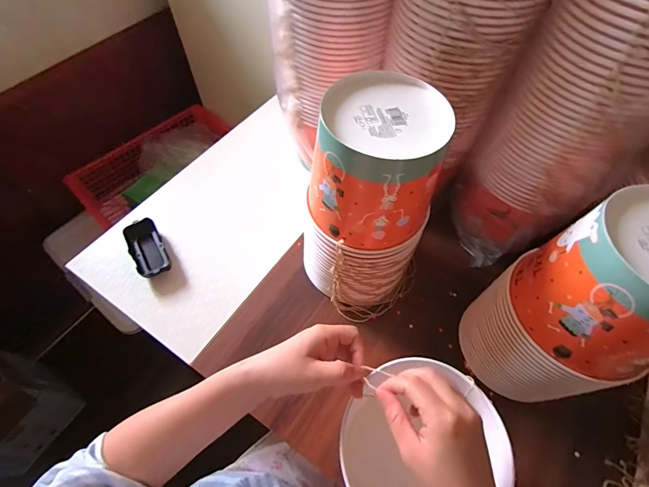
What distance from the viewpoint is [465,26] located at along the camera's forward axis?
35.2cm

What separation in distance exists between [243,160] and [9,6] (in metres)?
0.62

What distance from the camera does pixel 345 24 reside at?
0.41 metres

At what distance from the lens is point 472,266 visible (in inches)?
23.15

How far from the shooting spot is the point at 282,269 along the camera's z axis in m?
0.57

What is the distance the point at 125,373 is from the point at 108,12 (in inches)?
45.42

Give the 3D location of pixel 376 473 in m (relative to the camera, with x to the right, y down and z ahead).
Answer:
(0.069, 0.305, 0.453)

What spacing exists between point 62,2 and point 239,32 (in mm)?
446

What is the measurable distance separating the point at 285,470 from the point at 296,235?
36.8cm

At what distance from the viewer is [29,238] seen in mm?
1037

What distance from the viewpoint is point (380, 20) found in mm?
429

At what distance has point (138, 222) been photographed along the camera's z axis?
23.13 inches

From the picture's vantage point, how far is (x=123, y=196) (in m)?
1.06

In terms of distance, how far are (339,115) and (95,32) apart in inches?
40.72

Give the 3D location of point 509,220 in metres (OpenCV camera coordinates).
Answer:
(0.286, -0.035, 0.527)

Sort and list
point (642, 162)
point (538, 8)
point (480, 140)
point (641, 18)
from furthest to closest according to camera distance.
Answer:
1. point (480, 140)
2. point (642, 162)
3. point (538, 8)
4. point (641, 18)

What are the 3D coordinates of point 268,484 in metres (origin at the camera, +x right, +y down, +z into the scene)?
(-0.081, 0.349, 0.494)

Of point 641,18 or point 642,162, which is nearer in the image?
point 641,18

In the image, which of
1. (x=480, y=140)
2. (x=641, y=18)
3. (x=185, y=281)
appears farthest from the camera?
(x=185, y=281)

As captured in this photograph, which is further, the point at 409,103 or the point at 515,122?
the point at 515,122

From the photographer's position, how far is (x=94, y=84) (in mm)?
894

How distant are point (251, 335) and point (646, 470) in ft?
1.81

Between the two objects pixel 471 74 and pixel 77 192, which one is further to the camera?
pixel 77 192
